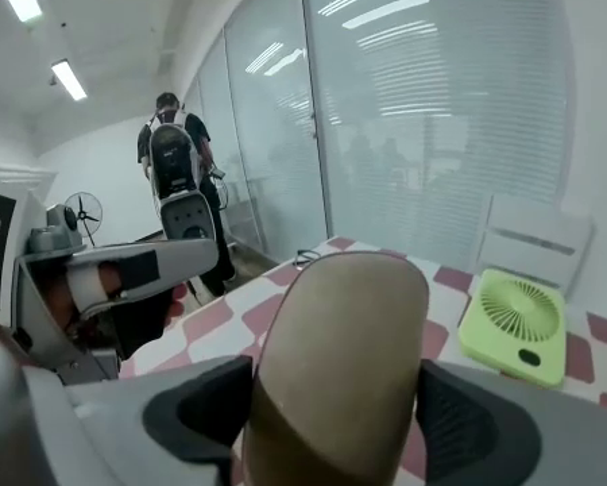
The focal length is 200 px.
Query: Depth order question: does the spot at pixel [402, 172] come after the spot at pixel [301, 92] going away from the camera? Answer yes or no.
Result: no
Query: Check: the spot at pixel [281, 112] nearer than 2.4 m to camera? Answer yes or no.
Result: yes
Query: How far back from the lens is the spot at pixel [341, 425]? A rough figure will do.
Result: 0.06 m
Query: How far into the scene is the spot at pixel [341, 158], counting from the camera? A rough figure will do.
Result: 0.99 m
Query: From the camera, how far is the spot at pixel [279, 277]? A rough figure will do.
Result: 0.39 m
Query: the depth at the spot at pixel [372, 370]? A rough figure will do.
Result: 0.06 m
